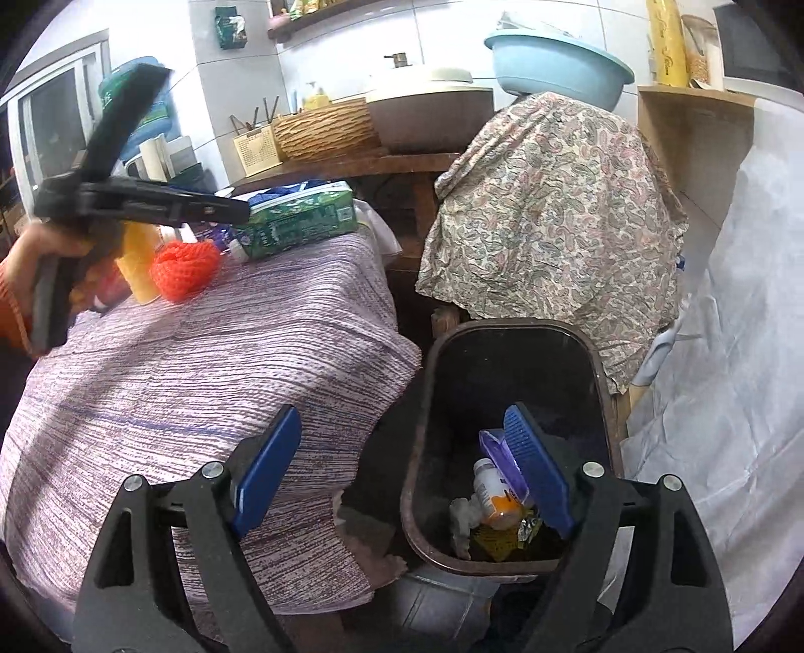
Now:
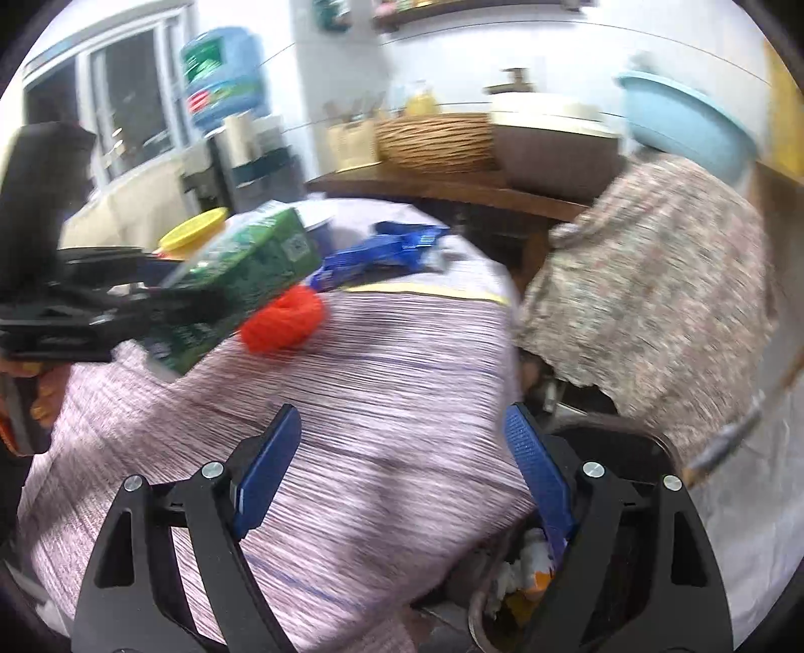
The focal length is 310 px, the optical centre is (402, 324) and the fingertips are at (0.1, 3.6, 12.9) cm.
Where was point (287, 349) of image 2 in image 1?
[195, 291]
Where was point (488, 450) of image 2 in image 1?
[338, 304]
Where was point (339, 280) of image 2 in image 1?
[239, 244]
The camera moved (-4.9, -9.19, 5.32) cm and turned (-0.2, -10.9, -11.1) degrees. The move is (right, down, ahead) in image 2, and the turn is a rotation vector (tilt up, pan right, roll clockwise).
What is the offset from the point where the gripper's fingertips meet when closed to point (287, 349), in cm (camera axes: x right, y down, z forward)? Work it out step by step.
Match in image 1: (195, 291)
Lens distortion: too large to triangulate
Depth by eye ≈ 24.6 cm
Right of the camera ≈ -9.6 cm
Down from the camera ≈ 2.1 cm
From the fingertips = (right, down, depth) − fingertips = (-9.6, 2.1, 24.6) − (0.1, 3.6, 12.9) = (-9.7, -1.5, 11.7) cm
Is that point where the fingertips would close? no
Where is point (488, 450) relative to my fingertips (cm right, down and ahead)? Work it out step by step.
Match in image 1: (338, 304)
Lens distortion: too large to triangulate
Depth by eye ≈ 16.5 cm
Right of the camera ≈ 5.0 cm
Down from the camera ≈ 7.3 cm
From the fingertips = (right, down, depth) − fingertips = (5.0, 7.3, 16.5) − (0.1, 3.6, 12.9) = (4.9, 3.7, 3.6) cm
Is that point where the fingertips would close? no
